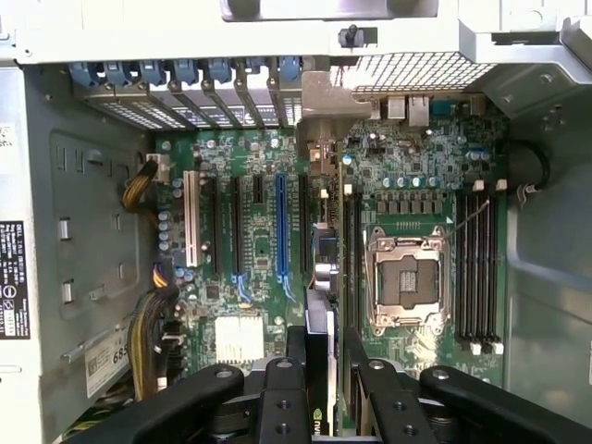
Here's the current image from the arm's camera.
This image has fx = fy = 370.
> What's the distance between the motherboard seen at 407,166 and the processor socket seen at 407,282? I need it in inches. Format: JSON
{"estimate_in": 4.2}
> What's the distance between the surface at 252,92 and the surface at 437,144? I need it in inches. Format: JSON
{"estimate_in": 7.2}
> What's the distance between the surface at 223,50 and the surface at 373,371? I need it in inches. Format: JSON
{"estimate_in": 6.3}
> What's the distance between the surface at 240,222 and the surface at 559,20? I need it in inches. Format: JSON
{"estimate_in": 10.2}
